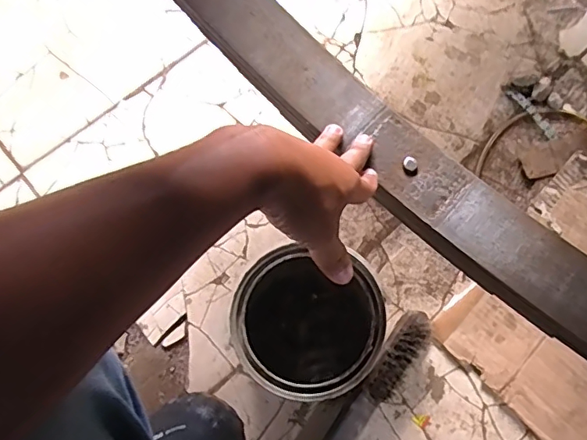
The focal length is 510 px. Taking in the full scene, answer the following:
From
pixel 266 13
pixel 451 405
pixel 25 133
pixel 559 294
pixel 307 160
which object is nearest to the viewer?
pixel 307 160

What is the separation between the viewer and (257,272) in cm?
51.4

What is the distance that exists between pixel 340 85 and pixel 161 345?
1.321ft

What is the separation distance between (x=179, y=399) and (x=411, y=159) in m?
0.38

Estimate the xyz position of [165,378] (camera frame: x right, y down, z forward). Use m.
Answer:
(-0.156, 0.194, 0.643)

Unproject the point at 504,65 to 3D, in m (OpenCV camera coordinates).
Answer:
(0.316, -0.231, 0.738)

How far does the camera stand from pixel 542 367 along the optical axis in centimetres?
61.6

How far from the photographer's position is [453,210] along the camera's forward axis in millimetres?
424

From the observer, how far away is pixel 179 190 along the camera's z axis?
251 millimetres

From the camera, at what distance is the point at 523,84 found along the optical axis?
28.13 inches

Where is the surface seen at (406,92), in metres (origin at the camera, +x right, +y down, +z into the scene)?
(0.166, -0.188, 0.736)

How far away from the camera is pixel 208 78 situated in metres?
0.76

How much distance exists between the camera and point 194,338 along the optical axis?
650 mm

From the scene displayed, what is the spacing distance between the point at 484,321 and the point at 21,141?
0.68 m

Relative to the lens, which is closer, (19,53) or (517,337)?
(517,337)

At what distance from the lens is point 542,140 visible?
2.292ft

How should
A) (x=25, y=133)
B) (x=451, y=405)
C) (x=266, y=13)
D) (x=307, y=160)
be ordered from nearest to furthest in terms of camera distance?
(x=307, y=160) → (x=266, y=13) → (x=451, y=405) → (x=25, y=133)

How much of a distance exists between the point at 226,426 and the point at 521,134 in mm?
543

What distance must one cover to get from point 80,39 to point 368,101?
57.3 cm

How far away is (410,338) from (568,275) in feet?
0.76

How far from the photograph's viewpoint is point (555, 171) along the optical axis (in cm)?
68.4

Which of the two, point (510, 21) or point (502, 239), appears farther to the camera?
point (510, 21)

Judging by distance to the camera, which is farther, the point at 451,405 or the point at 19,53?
the point at 19,53
